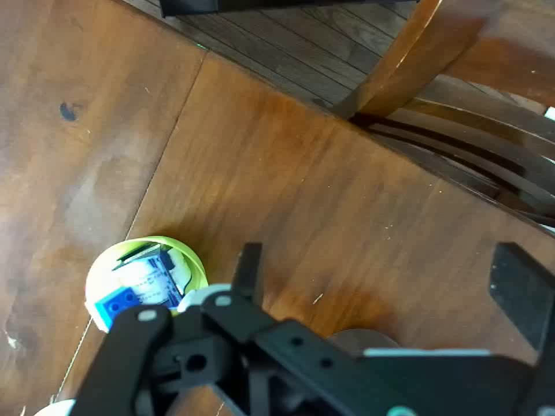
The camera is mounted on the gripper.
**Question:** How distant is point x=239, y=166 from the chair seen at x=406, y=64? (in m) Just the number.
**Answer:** 0.195

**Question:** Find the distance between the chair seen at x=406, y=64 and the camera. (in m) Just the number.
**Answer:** 0.408

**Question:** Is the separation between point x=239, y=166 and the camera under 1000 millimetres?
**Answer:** Yes.

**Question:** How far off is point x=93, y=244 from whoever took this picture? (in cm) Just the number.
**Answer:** 46.5

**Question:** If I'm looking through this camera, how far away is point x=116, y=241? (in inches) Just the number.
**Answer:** 18.3

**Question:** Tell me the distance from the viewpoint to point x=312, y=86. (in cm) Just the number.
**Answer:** 132.0

